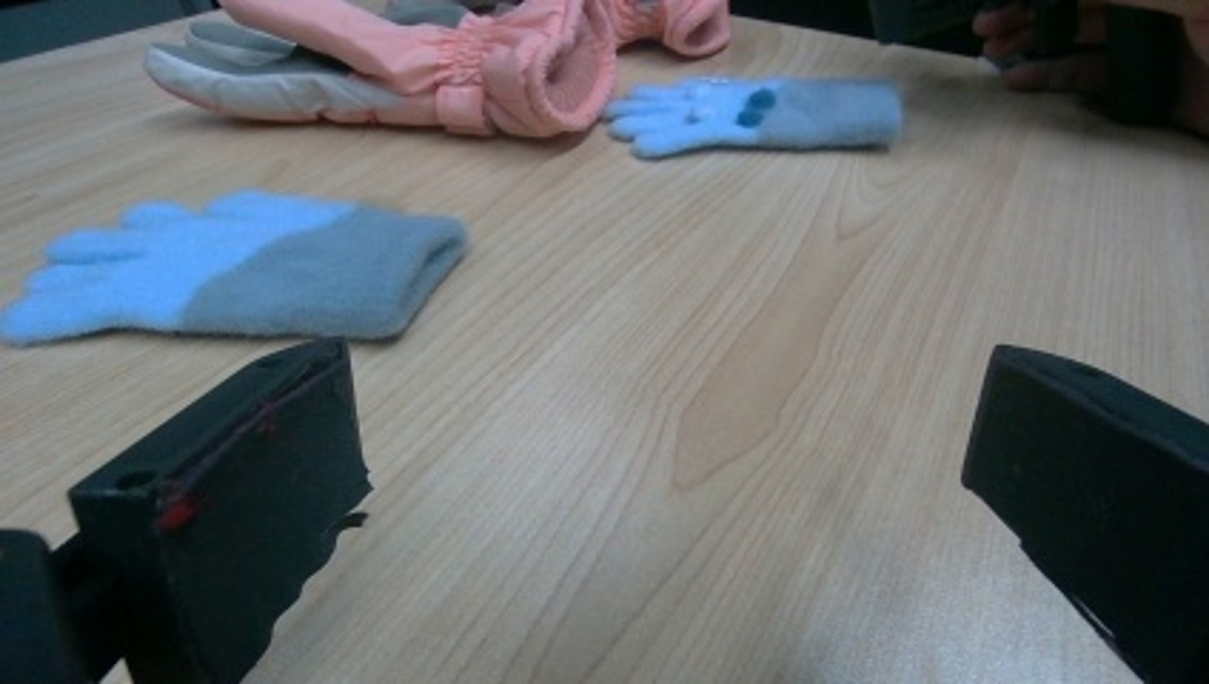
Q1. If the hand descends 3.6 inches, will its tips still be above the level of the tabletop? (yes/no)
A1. No.

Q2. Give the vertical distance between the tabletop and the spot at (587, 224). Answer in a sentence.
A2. It's 0.0 inches up.

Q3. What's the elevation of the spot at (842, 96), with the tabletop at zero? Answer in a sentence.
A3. Its height is 0.7 inches.

